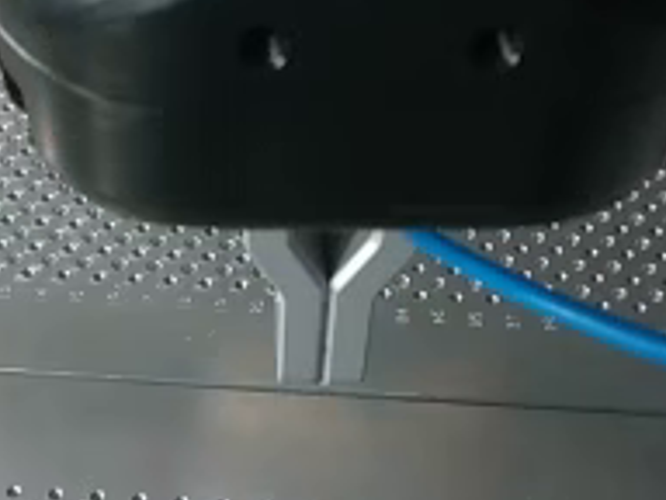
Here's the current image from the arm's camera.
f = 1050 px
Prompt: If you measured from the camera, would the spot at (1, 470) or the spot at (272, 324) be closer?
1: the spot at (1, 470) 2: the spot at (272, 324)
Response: 1: the spot at (1, 470)

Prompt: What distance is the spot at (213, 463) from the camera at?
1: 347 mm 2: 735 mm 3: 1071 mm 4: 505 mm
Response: 4: 505 mm

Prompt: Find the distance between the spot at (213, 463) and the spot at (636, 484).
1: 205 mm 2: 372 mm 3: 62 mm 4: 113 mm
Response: 1: 205 mm

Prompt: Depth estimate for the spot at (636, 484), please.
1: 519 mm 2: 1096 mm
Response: 1: 519 mm

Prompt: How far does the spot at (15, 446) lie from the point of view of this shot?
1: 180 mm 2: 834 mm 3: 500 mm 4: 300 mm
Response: 3: 500 mm

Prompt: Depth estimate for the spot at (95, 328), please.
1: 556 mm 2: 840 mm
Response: 1: 556 mm

